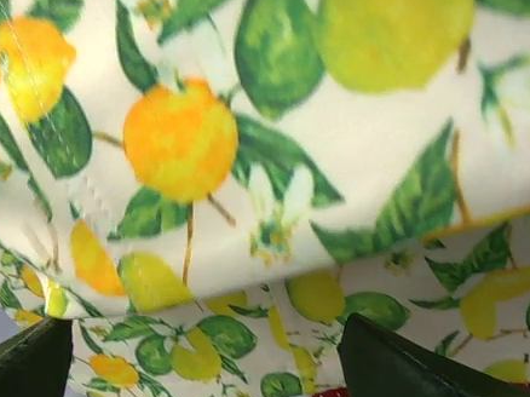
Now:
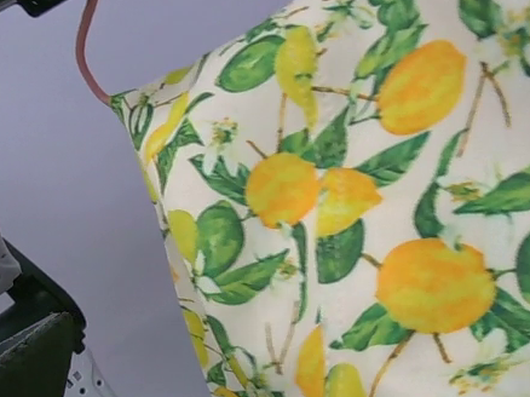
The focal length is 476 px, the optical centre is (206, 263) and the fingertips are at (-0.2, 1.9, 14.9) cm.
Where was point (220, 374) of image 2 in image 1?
[11, 295]
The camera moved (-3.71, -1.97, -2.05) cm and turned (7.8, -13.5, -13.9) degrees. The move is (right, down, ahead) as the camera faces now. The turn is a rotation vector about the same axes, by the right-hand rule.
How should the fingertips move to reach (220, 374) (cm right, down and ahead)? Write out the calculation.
Same point in image 1: (11, 295)
Lens distortion: small
Without the rotation = (11, 295) rotated by (-7.8, 13.5, 13.9) degrees = (121, 324)
Disparity in x = 121 - 220 = -99 px
Pixels from centre = 121 - 206 = -85 px
Depth = (focal length · move right - pixels from centre · move ahead) / disparity = (476 · (-3.71) - (-85) · (-2.05)) / (-99) = (-1765.96 - 174.25) / (-99) = -1940.21 / (-99) = 19.6 cm
Right of the camera = (x - centre x) · depth / focal length = (220 - 206) · 19.6 / 476 = 0.6 cm
Down from the camera = (y - centre y) · depth / focal length = (374 - 263) · 19.6 / 476 = 4.6 cm
Offset = (right, down, depth) - fingertips = (0.6, 4.6, 19.6) - (-0.2, 1.9, 14.9) = (0.8, 2.7, 4.7) cm
If I closed now, would that point be between the fingertips? no
